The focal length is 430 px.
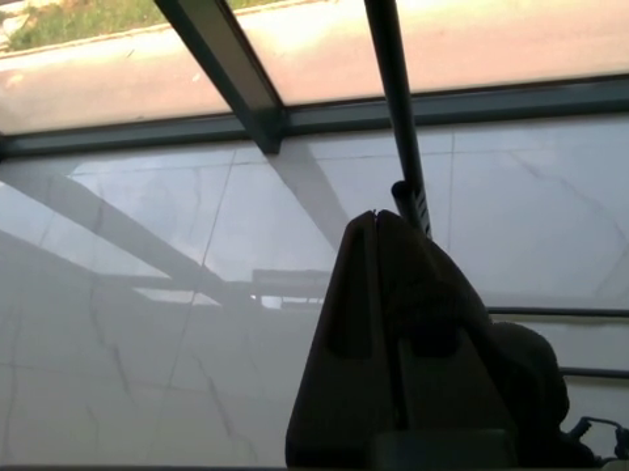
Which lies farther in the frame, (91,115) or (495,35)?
(91,115)

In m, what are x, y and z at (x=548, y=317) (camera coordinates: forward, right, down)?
(1.038, 0.587, 0.206)

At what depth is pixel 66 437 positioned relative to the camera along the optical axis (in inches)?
53.11

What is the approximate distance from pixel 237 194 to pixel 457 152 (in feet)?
2.343

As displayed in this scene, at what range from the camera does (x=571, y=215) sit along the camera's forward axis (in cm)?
108.7

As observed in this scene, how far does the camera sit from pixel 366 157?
1333mm

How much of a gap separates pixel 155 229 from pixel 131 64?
0.531m

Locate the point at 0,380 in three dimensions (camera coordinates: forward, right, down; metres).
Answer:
(1.498, -1.057, 0.490)

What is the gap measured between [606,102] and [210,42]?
1037 millimetres

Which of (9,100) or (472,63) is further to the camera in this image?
(9,100)

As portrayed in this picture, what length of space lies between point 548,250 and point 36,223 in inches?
70.83

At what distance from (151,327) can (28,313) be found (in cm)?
51.3

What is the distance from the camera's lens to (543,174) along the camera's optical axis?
114.0 cm

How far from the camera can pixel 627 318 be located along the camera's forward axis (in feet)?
3.214

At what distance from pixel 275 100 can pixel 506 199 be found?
29.65 inches

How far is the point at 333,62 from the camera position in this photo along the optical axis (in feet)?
3.961

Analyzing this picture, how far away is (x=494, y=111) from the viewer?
1.180 metres

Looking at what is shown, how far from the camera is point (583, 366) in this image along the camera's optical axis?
98.1 cm

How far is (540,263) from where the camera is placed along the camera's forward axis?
3.545ft

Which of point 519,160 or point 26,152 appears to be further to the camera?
point 26,152

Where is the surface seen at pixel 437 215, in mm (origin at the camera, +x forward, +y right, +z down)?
(1200, 349, -58)
